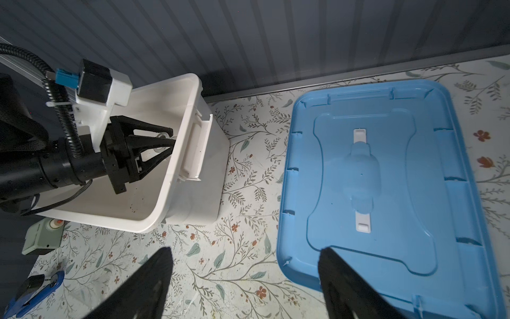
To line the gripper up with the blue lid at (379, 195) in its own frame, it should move 20.8 centimeters right and 8.6 centimeters down.
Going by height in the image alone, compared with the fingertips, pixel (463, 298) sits lower.
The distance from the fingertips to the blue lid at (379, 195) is 27.2 centimeters.
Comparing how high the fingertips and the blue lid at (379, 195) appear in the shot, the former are lower.
